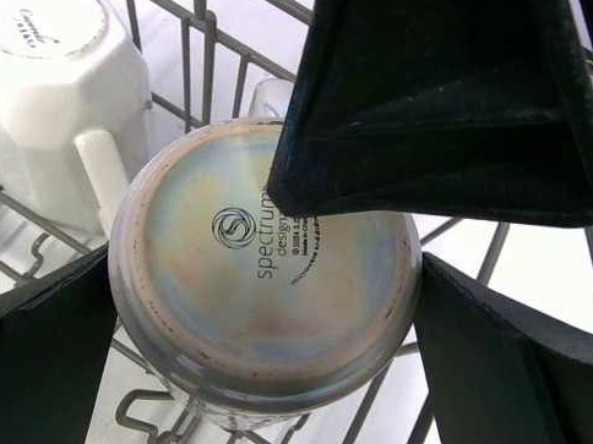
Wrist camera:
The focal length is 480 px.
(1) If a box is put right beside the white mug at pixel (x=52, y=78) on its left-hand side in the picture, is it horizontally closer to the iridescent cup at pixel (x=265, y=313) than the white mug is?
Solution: no
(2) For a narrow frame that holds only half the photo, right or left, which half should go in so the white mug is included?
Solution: left
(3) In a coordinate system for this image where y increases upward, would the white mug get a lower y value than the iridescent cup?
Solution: no
